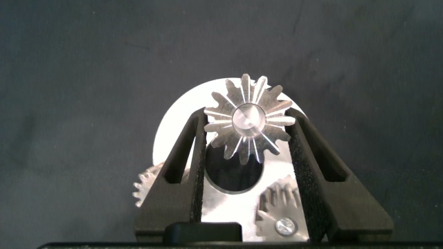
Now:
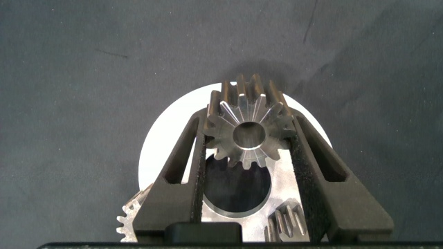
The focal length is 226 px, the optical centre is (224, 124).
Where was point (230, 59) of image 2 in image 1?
[231, 48]
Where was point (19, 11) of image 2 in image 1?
[69, 15]
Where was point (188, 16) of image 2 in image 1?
[198, 14]
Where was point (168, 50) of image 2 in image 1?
[181, 42]
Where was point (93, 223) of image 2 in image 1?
[116, 189]
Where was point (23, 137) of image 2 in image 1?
[65, 114]
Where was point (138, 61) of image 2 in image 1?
[157, 51]
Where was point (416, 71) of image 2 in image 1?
[391, 56]
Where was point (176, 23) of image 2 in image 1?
[188, 21]
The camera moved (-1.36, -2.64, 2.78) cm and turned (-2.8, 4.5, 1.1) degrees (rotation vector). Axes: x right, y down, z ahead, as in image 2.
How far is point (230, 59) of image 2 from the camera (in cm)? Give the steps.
Same point in image 1: (231, 48)
Lens distortion: small
With the camera's turn undone = (231, 48) rotated by (2.8, -4.5, -1.1) degrees = (212, 35)
Shift in y = 35 - 59 = -24 px
Pixels from centre = 35 - 124 = -89 px
Depth = (focal length · move down - pixels from centre · move ahead) / shift = (226 · (-2.64) - (-89) · 2.78) / (-24) = (-596.64 - (-247.42)) / (-24) = -349.22 / (-24) = 14.6 cm
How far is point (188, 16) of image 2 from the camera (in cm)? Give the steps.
Same point in image 1: (198, 14)
Lens distortion: small
With the camera's turn undone = (198, 14) rotated by (2.8, -4.5, -1.1) degrees = (177, -1)
Shift in y = -1 - 16 = -17 px
Pixels from centre = -1 - 124 = -125 px
Depth = (focal length · move down - pixels from centre · move ahead) / shift = (226 · (-2.64) - (-125) · 2.78) / (-17) = (-596.64 - (-347.5)) / (-17) = -249.14 / (-17) = 14.7 cm
